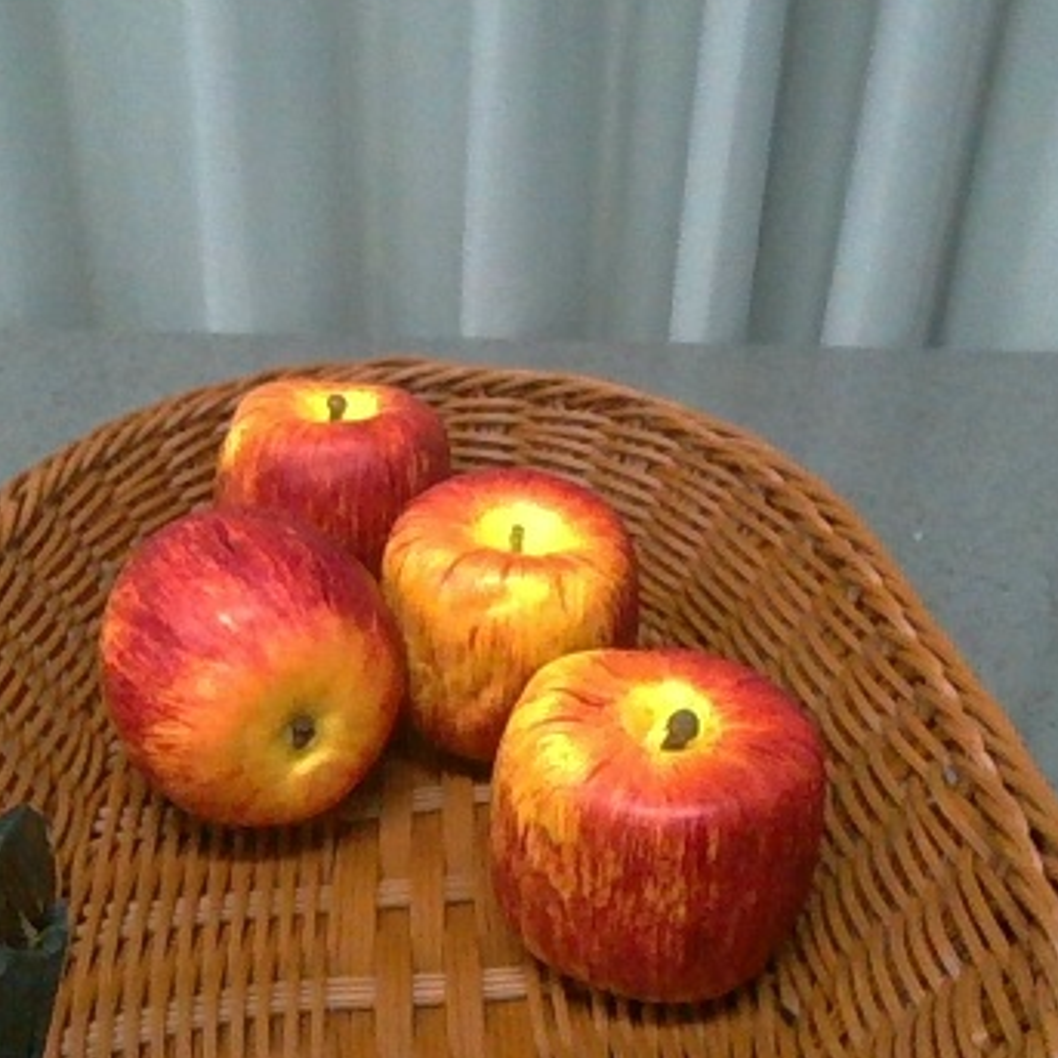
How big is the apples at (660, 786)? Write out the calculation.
Actual span ≈ 7.2 cm
Edges: (660, 649), (660, 1004)
Span in pixels = 1004 - 649 = 355 px
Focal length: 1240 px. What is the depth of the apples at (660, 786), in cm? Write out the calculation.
Depth = focal length × actual span / span in pixels = 1240 × 7.2 / 355 = 25.1 cm
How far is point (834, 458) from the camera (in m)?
0.526
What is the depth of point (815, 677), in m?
0.309
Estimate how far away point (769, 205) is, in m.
0.632
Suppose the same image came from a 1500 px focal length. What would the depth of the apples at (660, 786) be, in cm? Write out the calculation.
Depth = focal length × actual span / span in pixels = 1500 × 7.2 / 355 = 30.4 cm
